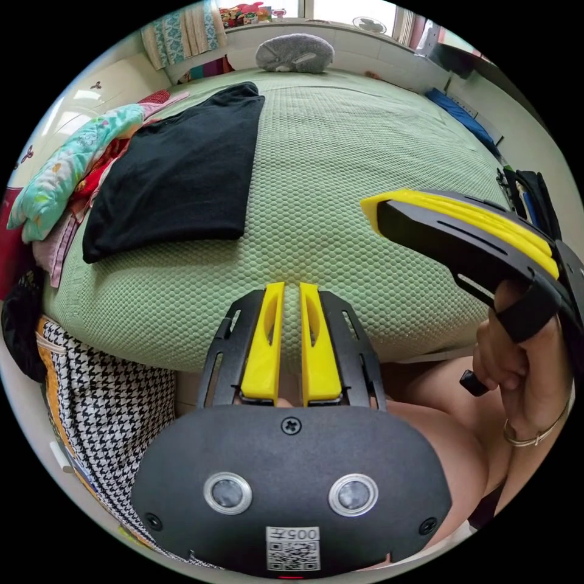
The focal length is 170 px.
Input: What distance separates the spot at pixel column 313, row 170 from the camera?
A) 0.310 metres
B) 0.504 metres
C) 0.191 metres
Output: C
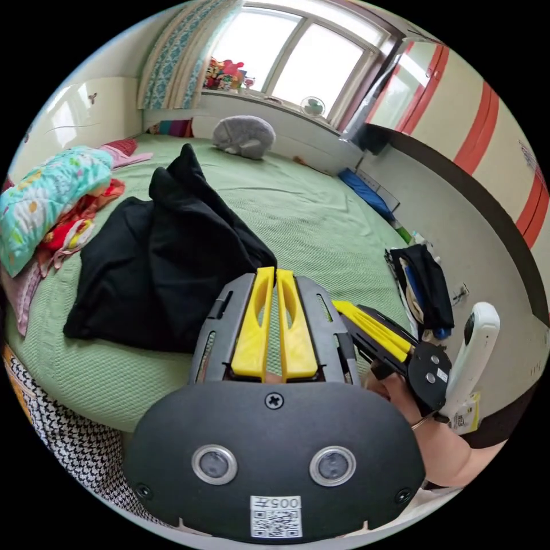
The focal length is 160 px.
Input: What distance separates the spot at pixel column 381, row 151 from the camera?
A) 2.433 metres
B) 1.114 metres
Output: B
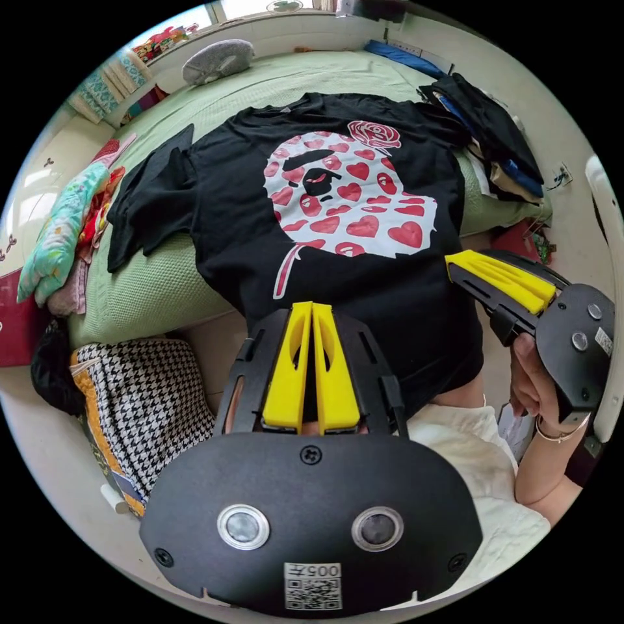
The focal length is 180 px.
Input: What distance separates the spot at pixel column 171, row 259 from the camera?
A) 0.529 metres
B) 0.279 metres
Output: B
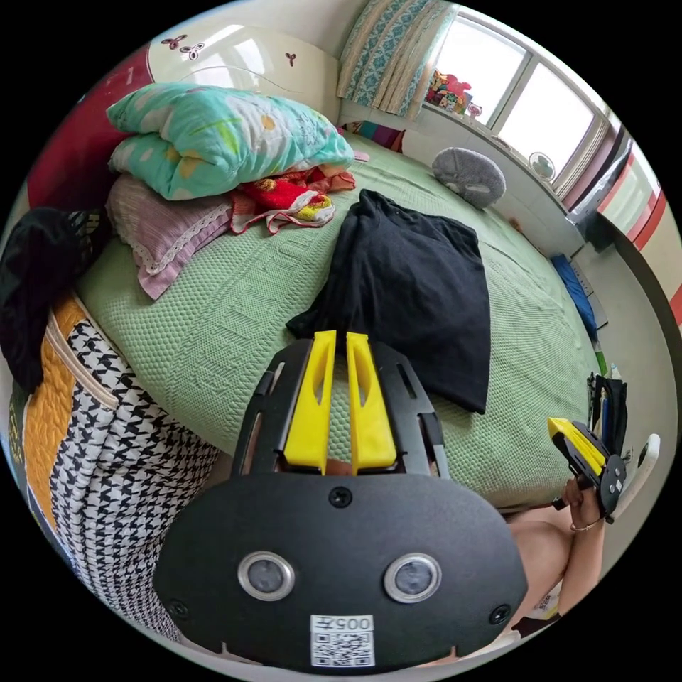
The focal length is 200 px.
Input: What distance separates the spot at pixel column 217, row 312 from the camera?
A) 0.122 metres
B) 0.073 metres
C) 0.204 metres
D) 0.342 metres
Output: C
